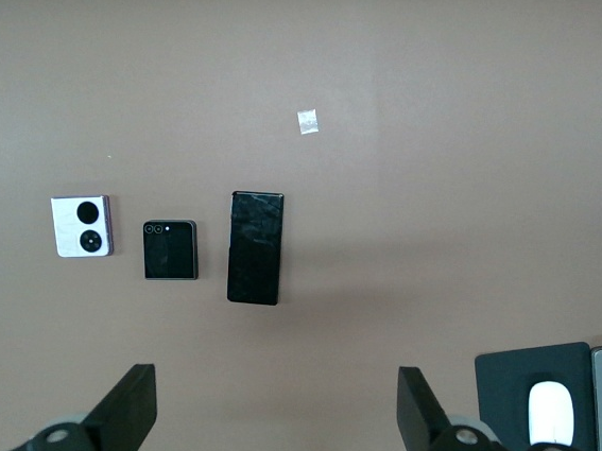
Q: How far do I shift left or right to line up with the phone at pixel <254, 263>?
A: left by 6 cm
Q: What's the remaining forward stroke to the phone at pixel <254, 263>?
A: around 40 cm
